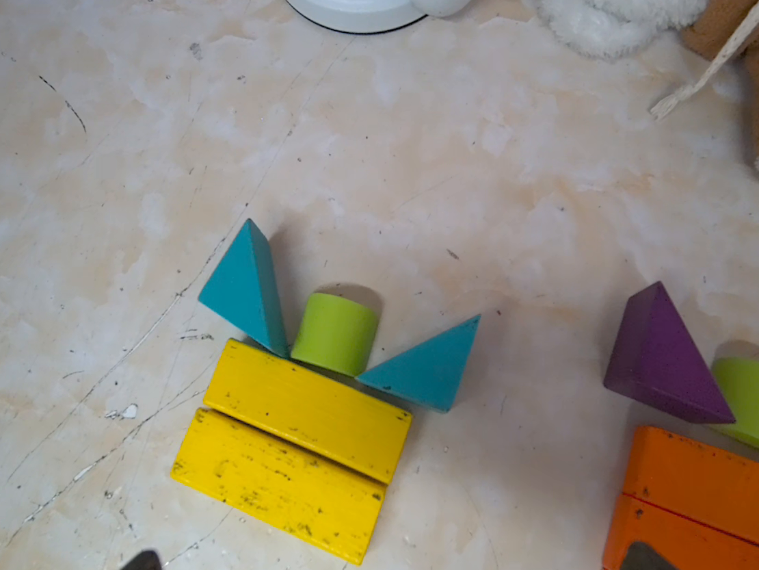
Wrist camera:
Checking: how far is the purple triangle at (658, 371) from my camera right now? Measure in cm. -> 18.2
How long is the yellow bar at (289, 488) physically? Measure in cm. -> 8.9
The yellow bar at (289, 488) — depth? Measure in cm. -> 19.3
